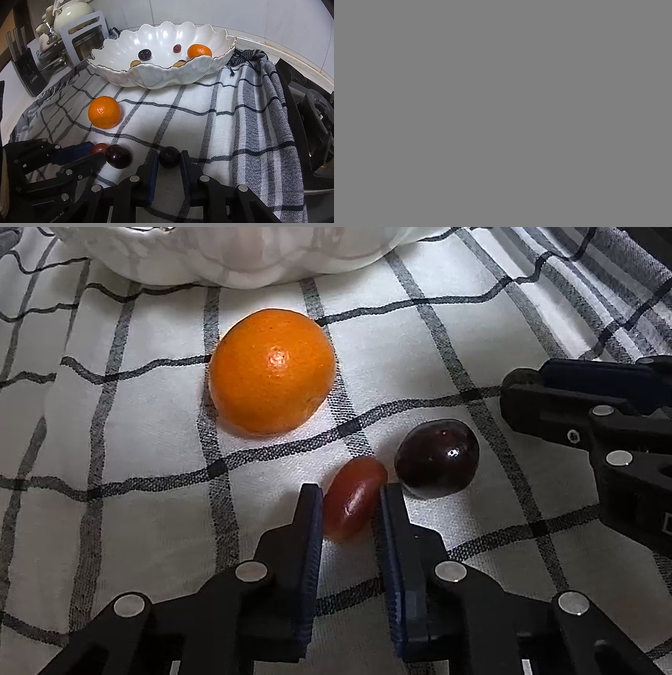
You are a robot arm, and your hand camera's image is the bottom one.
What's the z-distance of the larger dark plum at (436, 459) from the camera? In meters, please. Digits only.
0.122
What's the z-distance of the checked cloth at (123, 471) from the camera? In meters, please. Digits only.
0.134
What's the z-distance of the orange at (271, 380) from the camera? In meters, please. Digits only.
0.124
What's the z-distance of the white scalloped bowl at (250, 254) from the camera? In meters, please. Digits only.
0.145
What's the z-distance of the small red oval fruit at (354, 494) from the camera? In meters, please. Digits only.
0.119
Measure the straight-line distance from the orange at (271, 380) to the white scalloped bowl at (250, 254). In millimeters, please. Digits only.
55
